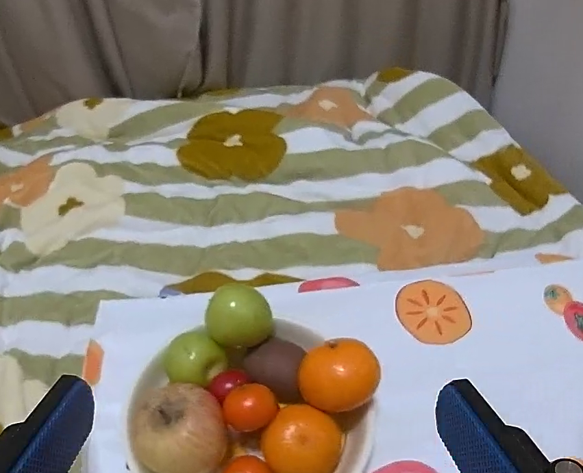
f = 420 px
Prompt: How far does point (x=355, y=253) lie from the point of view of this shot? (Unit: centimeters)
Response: about 70.8 centimeters

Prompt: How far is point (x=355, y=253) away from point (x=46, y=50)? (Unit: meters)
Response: about 1.072 meters

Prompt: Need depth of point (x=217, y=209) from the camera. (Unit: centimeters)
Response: about 81.3 centimeters

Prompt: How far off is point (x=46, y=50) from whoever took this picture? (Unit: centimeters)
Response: about 102.4 centimeters

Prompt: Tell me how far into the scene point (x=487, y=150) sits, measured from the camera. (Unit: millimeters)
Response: about 970 millimeters

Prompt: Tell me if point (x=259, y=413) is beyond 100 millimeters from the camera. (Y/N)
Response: Y

